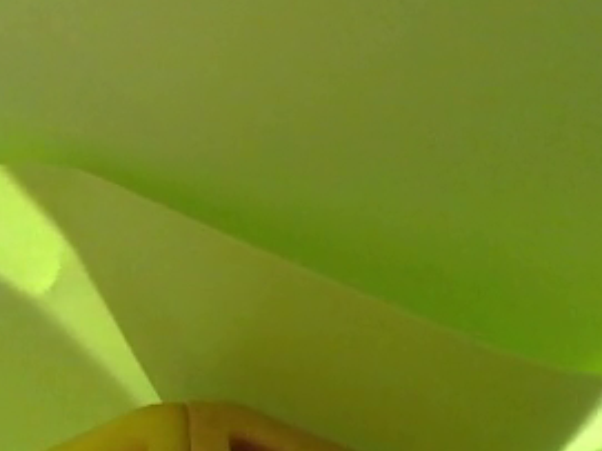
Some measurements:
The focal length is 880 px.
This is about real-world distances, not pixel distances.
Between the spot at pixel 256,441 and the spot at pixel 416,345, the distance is 20 mm.
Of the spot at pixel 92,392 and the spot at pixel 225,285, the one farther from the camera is the spot at pixel 92,392.
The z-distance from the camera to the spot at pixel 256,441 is 84 mm.
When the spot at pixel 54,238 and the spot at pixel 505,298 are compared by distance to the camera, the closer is the spot at pixel 505,298.
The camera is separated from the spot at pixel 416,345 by 73 mm.
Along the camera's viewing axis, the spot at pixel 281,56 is 72 mm out.
